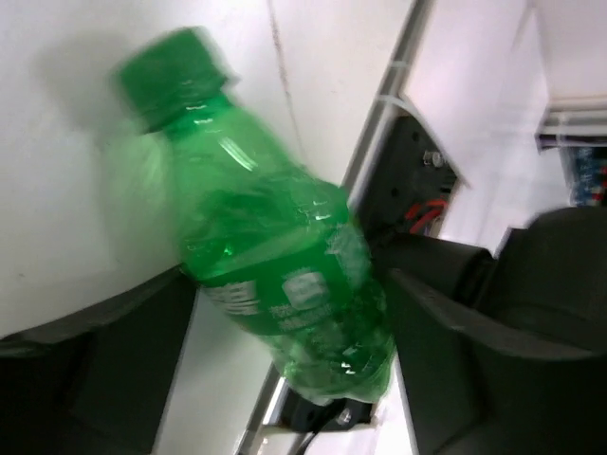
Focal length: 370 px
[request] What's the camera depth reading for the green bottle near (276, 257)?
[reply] 0.107 metres.
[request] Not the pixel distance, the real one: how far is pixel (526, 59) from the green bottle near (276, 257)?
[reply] 0.391 metres.
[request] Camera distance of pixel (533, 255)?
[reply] 0.157 metres.
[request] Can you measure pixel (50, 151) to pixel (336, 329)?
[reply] 0.105 metres.
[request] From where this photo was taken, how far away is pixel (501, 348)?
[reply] 0.066 metres.
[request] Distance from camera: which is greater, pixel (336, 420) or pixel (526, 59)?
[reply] Pixel (526, 59).
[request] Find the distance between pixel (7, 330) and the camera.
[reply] 0.111 metres.
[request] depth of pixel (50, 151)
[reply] 0.111 metres.
